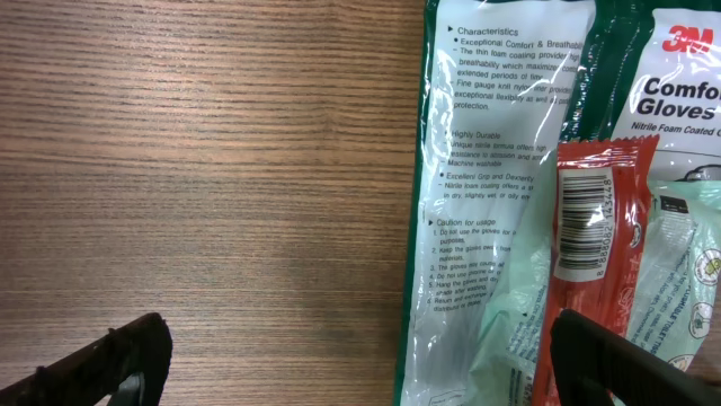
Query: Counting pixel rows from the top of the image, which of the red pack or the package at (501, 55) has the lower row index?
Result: the package
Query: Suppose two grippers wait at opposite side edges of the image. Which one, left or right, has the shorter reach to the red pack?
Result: right
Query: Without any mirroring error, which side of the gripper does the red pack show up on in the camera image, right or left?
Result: right
